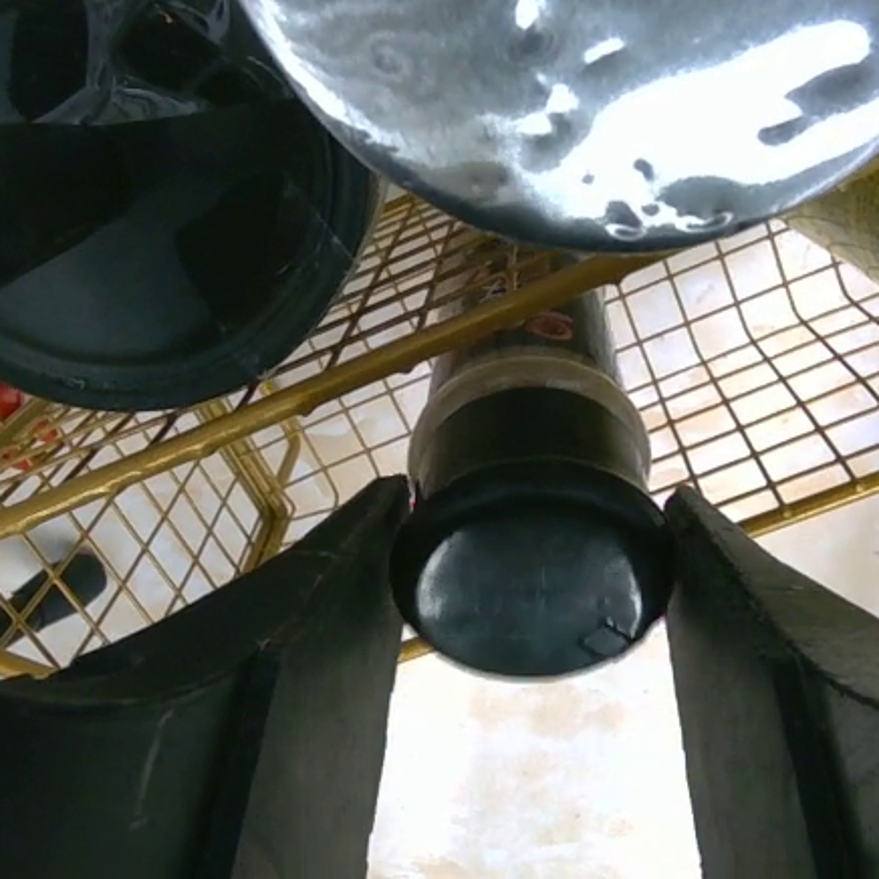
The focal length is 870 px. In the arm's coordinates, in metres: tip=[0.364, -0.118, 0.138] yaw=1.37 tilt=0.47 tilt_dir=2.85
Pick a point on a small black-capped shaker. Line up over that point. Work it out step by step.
Small black-capped shaker: pixel (535, 555)
Spot straight below the gripper: (528, 508)
Gap right in the picture ~ 0.000 m
Gap up in the picture ~ 0.011 m, after correcting for the viewing angle (in raw pixels, the point is below the landing spot)
Picture right, in the arm's axes = (cos(yaw), sin(yaw)) = (cos(1.37), sin(1.37)) = (0.199, 0.980)
Picture up, in the arm's axes = (-sin(yaw), cos(yaw)) = (-0.980, 0.199)
Move = gap right * picture right + gap up * picture up = 0.000 * (0.199, 0.980) + 0.011 * (-0.980, 0.199) = (-0.011, 0.002) m
New position = tip + move = (0.364, -0.118) + (-0.011, 0.002) = (0.353, -0.116) m
Length of the move = sqrt((-0.011)**2 + 0.002**2) = 0.011 m
Already lined up (within 0.02 m)? 0.011 < 0.02, so yes
